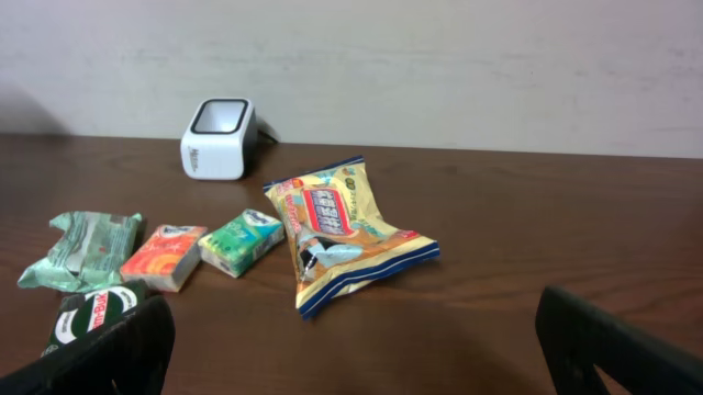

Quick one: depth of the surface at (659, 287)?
The surface at (659, 287) sits about 32.2 cm away.
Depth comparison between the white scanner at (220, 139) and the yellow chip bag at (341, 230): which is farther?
The white scanner is further.
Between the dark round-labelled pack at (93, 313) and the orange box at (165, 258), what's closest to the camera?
Closer: the dark round-labelled pack
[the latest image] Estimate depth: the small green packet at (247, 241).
Roughly 34.2 cm.
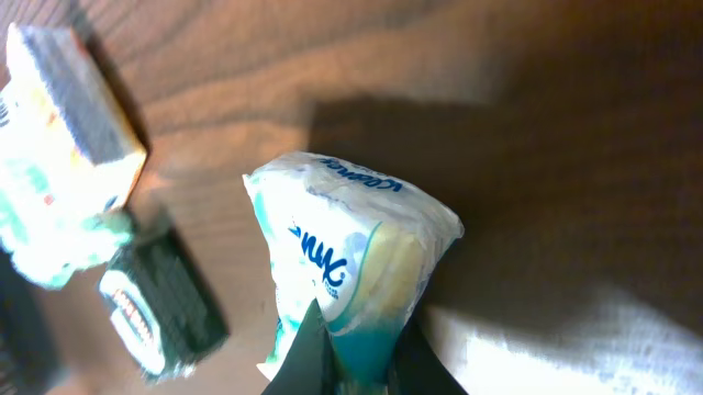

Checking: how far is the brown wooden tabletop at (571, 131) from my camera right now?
Close to 6.8 cm.
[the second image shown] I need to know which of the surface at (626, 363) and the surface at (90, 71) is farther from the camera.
That would be the surface at (90, 71).
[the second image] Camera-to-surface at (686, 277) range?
Somewhere near 6.4 cm.
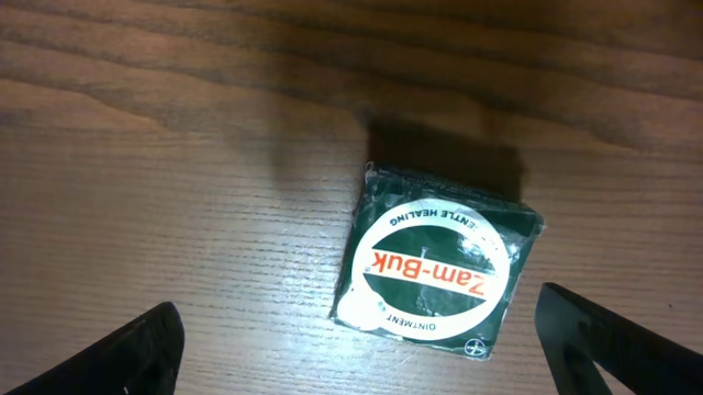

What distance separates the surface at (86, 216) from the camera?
It's roughly 15.7 cm from the lens.
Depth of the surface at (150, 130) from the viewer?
About 14.7 cm from the camera.
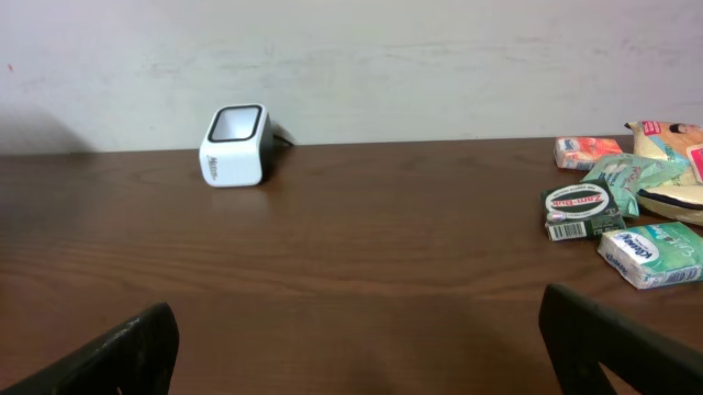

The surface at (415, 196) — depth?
The surface at (415, 196) sits about 46.3 cm away.
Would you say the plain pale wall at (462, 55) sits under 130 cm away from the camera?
yes
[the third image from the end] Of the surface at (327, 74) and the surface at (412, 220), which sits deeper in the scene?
Farther: the surface at (327, 74)
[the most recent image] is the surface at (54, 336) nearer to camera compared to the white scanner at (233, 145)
yes
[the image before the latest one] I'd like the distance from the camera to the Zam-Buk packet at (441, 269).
Approximately 12.5 cm.
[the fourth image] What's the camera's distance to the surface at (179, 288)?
It's roughly 34.9 cm from the lens.
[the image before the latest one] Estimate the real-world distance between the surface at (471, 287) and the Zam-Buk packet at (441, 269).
Best guess: 1.3 cm.
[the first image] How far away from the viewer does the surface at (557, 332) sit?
About 8.7 cm.
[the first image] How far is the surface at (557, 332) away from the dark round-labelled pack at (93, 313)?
Close to 32.1 cm.
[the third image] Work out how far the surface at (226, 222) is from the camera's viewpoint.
Its depth is about 15.4 cm.
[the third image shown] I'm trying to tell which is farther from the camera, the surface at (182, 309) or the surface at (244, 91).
The surface at (182, 309) is deeper.
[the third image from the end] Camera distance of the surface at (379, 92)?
The camera is 8.8 cm from the surface at (379, 92).
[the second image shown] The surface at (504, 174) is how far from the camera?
Its depth is about 7.7 cm.
